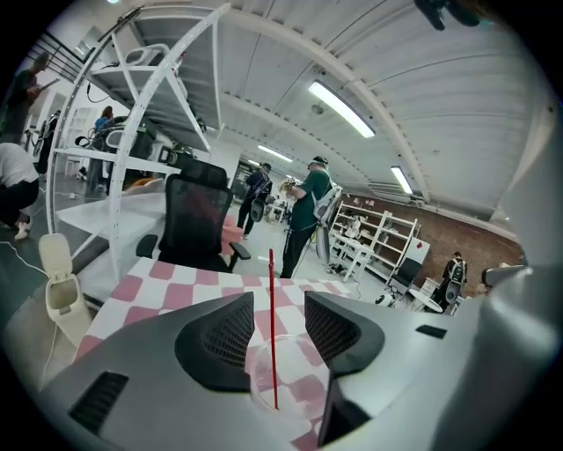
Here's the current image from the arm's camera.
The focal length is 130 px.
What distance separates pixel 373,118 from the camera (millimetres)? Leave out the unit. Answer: 1540
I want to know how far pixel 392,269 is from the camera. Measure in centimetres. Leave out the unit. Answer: 326.2
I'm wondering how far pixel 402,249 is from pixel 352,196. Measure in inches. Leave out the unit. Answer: 107.4
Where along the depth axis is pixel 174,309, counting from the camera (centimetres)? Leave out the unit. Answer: 21.2
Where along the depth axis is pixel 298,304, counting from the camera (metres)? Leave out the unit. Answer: 0.382
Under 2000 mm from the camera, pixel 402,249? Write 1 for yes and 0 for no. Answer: 0
